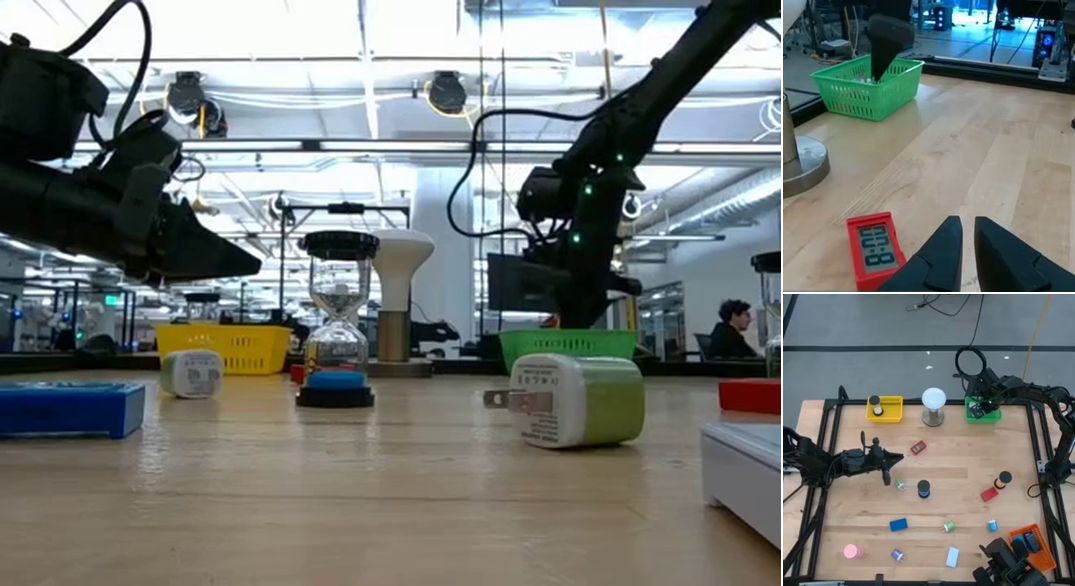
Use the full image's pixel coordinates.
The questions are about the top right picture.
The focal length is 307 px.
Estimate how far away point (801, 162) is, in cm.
29.9
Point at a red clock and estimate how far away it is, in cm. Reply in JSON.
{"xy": [874, 248], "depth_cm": 21.4}
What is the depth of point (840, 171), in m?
0.319
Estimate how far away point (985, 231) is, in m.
0.092
